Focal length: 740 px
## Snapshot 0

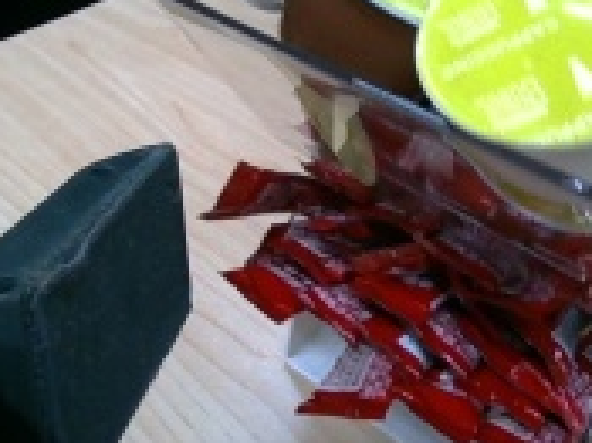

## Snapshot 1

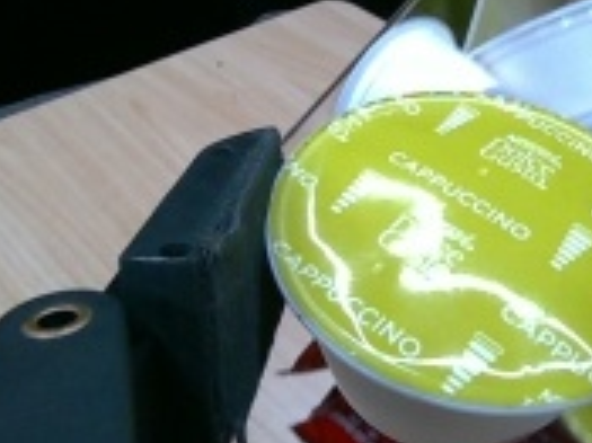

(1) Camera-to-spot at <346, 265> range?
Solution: 8 centimeters
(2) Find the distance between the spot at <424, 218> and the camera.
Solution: 9 centimeters
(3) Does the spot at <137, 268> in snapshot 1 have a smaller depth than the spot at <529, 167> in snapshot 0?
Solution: yes
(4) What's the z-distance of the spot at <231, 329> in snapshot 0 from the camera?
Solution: 35 centimeters
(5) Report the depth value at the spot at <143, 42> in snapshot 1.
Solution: 150 centimeters
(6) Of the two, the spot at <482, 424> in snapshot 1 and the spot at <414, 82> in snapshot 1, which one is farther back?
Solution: the spot at <414, 82> in snapshot 1
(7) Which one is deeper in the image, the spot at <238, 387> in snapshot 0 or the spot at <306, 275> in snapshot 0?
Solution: the spot at <238, 387> in snapshot 0
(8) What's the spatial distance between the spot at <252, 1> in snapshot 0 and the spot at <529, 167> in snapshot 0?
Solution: 10 centimeters
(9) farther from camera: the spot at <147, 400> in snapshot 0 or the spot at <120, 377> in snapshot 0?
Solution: the spot at <147, 400> in snapshot 0
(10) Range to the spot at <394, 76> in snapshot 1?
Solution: 18 centimeters
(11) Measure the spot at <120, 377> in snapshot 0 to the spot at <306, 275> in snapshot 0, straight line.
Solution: 17 centimeters
